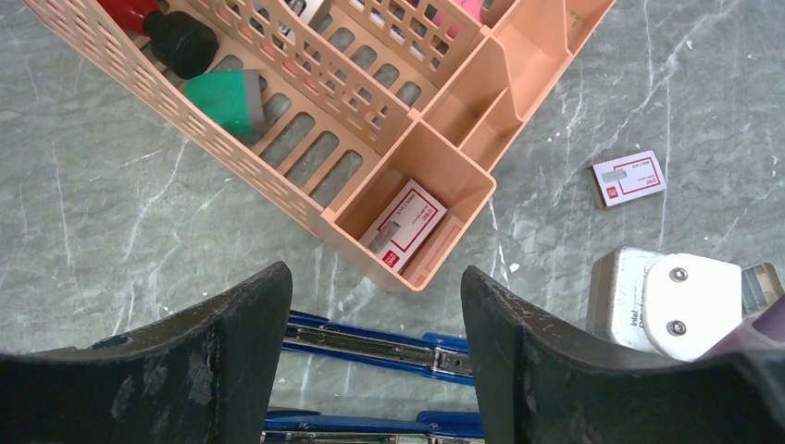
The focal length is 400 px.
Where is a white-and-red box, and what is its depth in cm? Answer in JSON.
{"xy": [404, 224], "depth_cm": 30.0}
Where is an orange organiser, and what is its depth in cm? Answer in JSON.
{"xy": [483, 69], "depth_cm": 28.4}
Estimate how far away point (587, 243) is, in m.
0.347
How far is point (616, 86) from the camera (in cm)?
38.3
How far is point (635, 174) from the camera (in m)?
0.357
